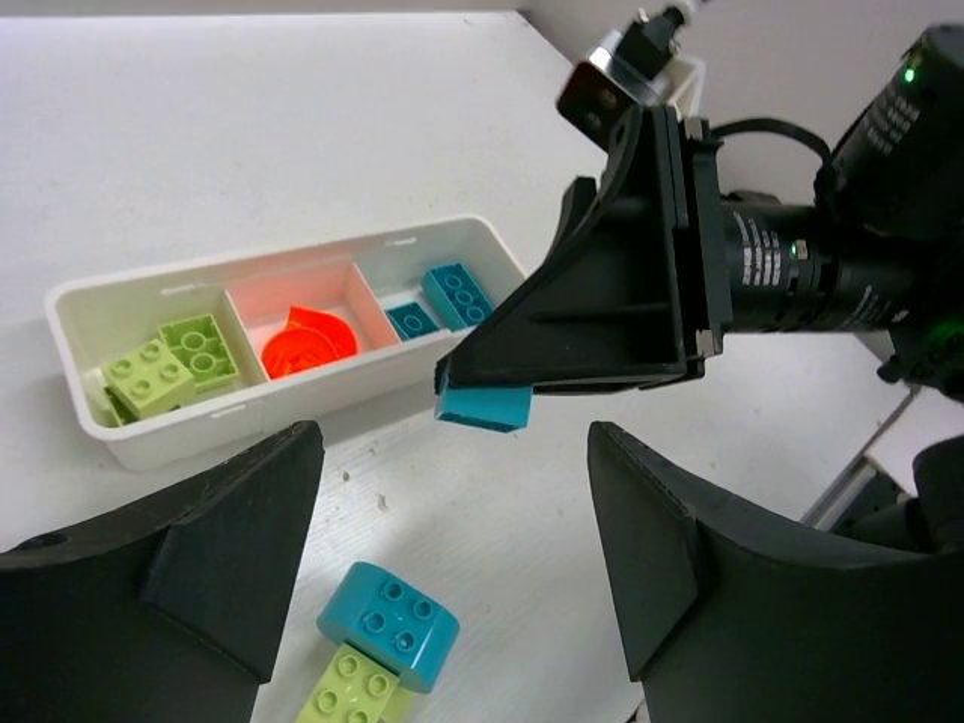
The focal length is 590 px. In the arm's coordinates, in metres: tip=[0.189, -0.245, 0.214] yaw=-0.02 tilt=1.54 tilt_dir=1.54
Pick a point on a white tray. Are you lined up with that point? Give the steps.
White tray: at (101, 317)
Spot straight below the gripper: (366, 604)
Gap right in the picture ≈ -0.161 m
Gap up in the picture ≈ 0.141 m
Picture right, in the arm's axes = (cos(yaw), sin(yaw)) = (cos(-0.02), sin(-0.02)) = (1.000, -0.020)
Picture up, in the arm's axes = (-sin(yaw), cos(yaw)) = (0.020, 1.000)
Move = gap right · picture right + gap up · picture up = -0.161 · (1.000, -0.020) + 0.141 · (0.020, 1.000) = (-0.158, 0.144) m
Target = tip + move = (0.189, -0.245) + (-0.158, 0.144) = (0.031, -0.101) m
Distance to move = √((-0.158)² + 0.144²) = 0.214 m
Lined up (within 0.02 m)? 0.214 ≥ 0.02, so no
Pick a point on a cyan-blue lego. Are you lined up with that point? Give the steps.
Cyan-blue lego: at (377, 613)
Spot straight below the gripper: (366, 604)
Gap right in the picture ≈ 0.005 m
Gap up in the picture ≈ -0.005 m
Picture right, in the arm's axes = (cos(yaw), sin(yaw)) = (cos(-0.02), sin(-0.02)) = (1.000, -0.020)
Picture up, in the arm's axes = (-sin(yaw), cos(yaw)) = (0.020, 1.000)
Move = gap right · picture right + gap up · picture up = 0.005 · (1.000, -0.020) + (-0.005) · (0.020, 1.000) = (0.005, -0.005) m
Target = tip + move = (0.189, -0.245) + (0.005, -0.005) = (0.194, -0.250) m
Distance to move = √(0.005² + (-0.005)²) = 0.007 m
Lined up (within 0.02 m)? 0.007 < 0.02, so yes
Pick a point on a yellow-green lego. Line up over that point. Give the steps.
Yellow-green lego: at (148, 380)
Spot straight below the gripper: (366, 604)
Gap right in the picture ≈ -0.123 m
Gap up in the picture ≈ 0.100 m
Picture right, in the arm's axes = (cos(yaw), sin(yaw)) = (cos(-0.02), sin(-0.02)) = (1.000, -0.020)
Picture up, in the arm's axes = (-sin(yaw), cos(yaw)) = (0.020, 1.000)
Move = gap right · picture right + gap up · picture up = -0.123 · (1.000, -0.020) + 0.100 · (0.020, 1.000) = (-0.121, 0.102) m
Target = tip + move = (0.189, -0.245) + (-0.121, 0.102) = (0.068, -0.143) m
Distance to move = √((-0.121)² + 0.102²) = 0.158 m
Lined up before the move (within 0.02 m)? 0.158 ≥ 0.02, so no
